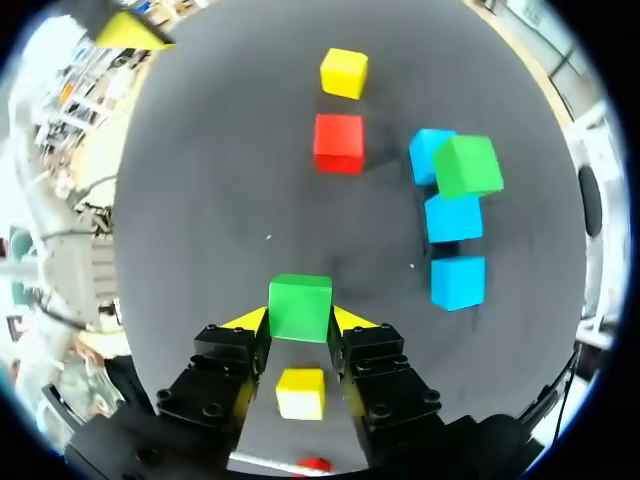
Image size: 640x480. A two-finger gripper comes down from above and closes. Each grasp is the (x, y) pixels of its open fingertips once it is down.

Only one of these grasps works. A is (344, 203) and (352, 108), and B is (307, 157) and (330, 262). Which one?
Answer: A

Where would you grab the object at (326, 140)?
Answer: [[302, 149], [376, 151]]

